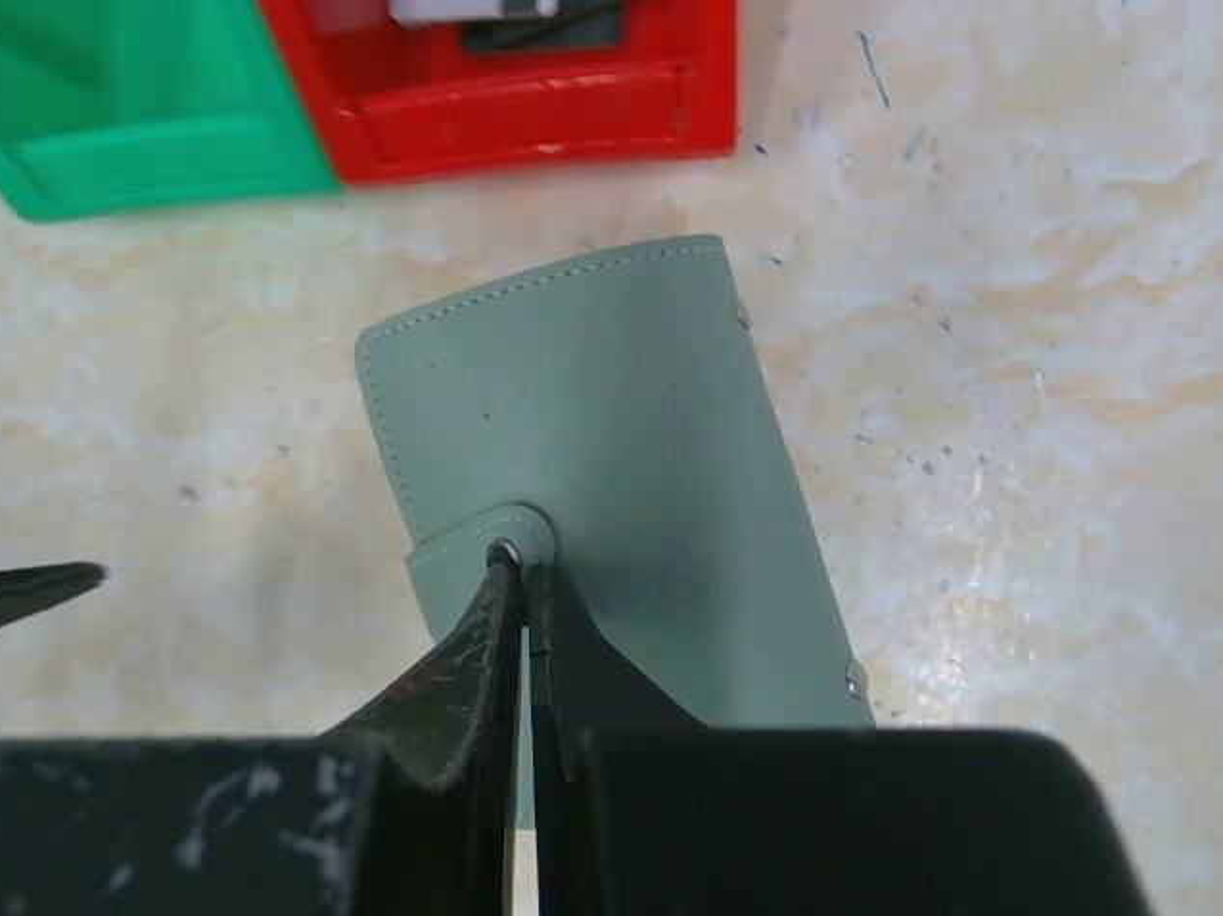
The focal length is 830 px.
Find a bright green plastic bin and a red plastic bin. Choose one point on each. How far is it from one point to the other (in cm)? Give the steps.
Bright green plastic bin: pixel (115, 104), depth ≈ 29.8 cm
Red plastic bin: pixel (426, 110), depth ≈ 23.1 cm
Offset across the image ≈ 12.8 cm
Depth offset = 29.8 - 23.1 = 6.7 cm
Distance = sqrt(offset across the image^2 + depth offset^2) = sqrt(12.8^2 + 6.7^2) = 14.4 cm
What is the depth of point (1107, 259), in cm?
23.3
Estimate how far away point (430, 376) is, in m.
0.15
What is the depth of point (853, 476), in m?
0.25
